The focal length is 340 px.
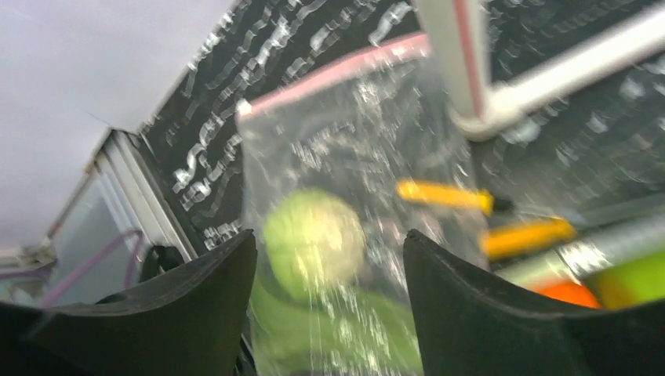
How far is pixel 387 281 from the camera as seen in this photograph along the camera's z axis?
333 millimetres

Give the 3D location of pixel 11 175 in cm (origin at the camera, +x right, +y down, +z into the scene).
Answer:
(-47.1, -2.4, 49.3)

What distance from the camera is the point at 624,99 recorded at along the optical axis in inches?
10.38

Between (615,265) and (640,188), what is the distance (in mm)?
84

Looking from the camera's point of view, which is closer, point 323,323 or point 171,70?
point 323,323

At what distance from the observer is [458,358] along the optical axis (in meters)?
0.083

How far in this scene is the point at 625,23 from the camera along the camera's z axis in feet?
0.876

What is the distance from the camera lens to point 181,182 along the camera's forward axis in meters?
0.472

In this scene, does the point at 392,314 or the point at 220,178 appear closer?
the point at 392,314

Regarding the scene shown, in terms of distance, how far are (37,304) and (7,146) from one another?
12.53 inches

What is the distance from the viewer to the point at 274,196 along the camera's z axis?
40.1 cm

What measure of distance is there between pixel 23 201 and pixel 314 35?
528mm

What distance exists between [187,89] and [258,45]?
0.432 feet

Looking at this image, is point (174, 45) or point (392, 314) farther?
point (174, 45)

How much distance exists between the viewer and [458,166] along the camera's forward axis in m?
0.314

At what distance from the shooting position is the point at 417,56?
0.339 meters

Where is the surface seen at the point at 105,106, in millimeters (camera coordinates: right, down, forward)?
(-340, -128, 502)
